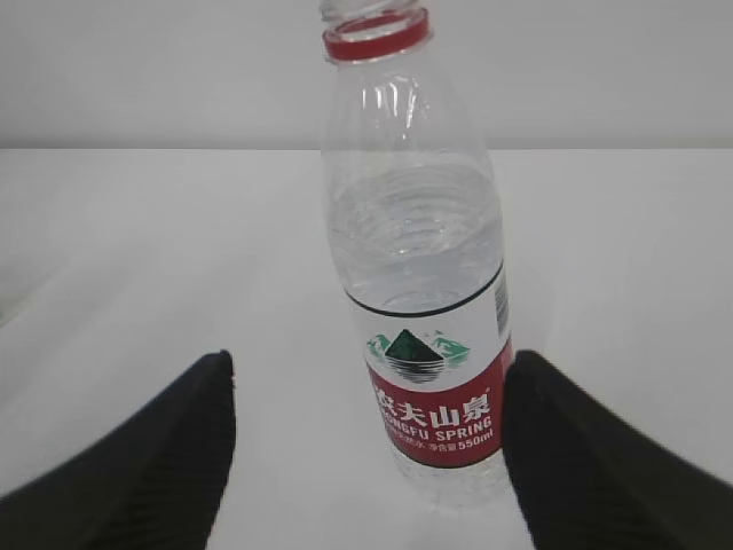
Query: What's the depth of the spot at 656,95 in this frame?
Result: 45.5 cm or so.
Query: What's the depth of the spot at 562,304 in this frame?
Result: 35.7 cm or so.
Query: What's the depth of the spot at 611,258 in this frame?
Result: 38.2 cm or so.
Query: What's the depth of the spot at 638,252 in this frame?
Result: 38.0 cm or so.
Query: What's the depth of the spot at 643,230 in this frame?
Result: 39.7 cm or so.
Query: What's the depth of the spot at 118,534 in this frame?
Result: 6.8 cm or so.
